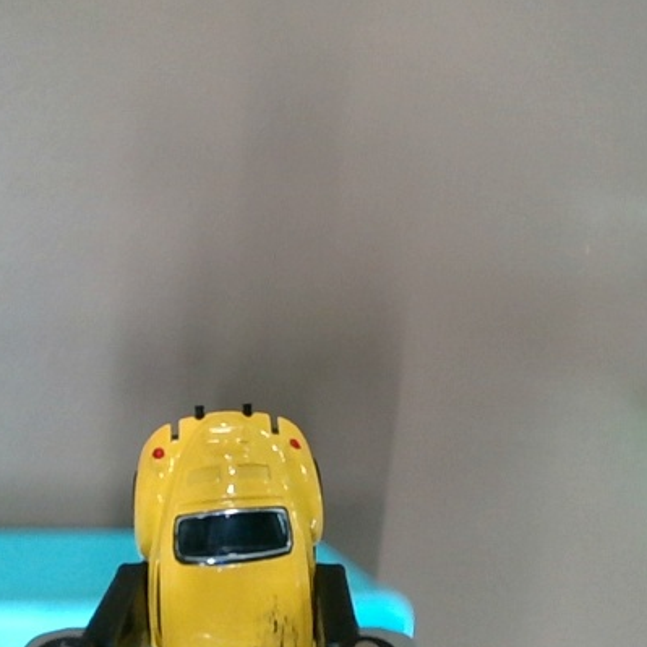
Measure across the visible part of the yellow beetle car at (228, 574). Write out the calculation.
Real size ≈ 3.9 cm
Endpoints: (149, 574), (313, 574)
Size in pixels = 313 − 149 = 164 px
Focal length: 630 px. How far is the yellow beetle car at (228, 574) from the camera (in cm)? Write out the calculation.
Depth = focal length × real size / size in pixels = 630 × 3.9 / 164 = 15.0 cm
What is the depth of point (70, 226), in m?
0.308
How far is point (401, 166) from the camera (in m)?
0.351
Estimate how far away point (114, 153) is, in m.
0.310
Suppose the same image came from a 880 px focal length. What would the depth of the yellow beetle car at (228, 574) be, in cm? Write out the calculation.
Depth = focal length × real size / size in pixels = 880 × 3.9 / 164 = 20.9 cm
